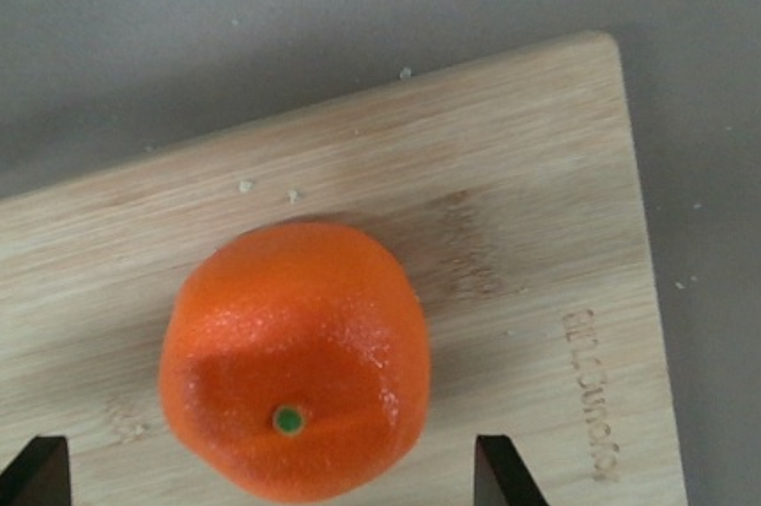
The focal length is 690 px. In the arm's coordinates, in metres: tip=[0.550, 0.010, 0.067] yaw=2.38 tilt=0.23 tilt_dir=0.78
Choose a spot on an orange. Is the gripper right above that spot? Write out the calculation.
Orange: pixel (294, 377)
Where the gripper would land: (275, 437)
Gap right in the picture ≈ 0.005 m
Gap up in the picture ≈ 0.015 m
Picture right, in the arm's axes = (cos(yaw), sin(yaw)) = (cos(2.38), sin(2.38)) = (-0.724, 0.690)
Picture up, in the arm's axes = (-sin(yaw), cos(yaw)) = (-0.690, -0.724)
Move = gap right · picture right + gap up · picture up = 0.005 · (-0.724, 0.690) + 0.015 · (-0.690, -0.724) = (-0.014, -0.007) m
Goal = tip + move = (0.550, 0.010) + (-0.014, -0.007) = (0.536, 0.003) m
Distance to move = √((-0.014)² + (-0.007)²) = 0.016 m
Lined up (within 0.02 m)? 0.016 < 0.02, so yes
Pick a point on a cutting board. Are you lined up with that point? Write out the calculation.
Cutting board: pixel (491, 170)
Where the gripper would land: (275, 437)
Gap right in the picture ≈ 0.064 m
Gap up in the picture ≈ 0.050 m
Picture right, in the arm's axes = (cos(yaw), sin(yaw)) = (cos(2.38), sin(2.38)) = (-0.724, 0.690)
Picture up, in the arm's axes = (-sin(yaw), cos(yaw)) = (-0.690, -0.724)
Move = gap right · picture right + gap up · picture up = 0.064 · (-0.724, 0.690) + 0.050 · (-0.690, -0.724) = (-0.081, 0.008) m
Goal = tip + move = (0.550, 0.010) + (-0.081, 0.008) = (0.469, 0.018) m
Distance to move = √((-0.081)² + 0.008²) = 0.081 m
Lined up (within 0.02 m)? 0.081 ≥ 0.02, so no
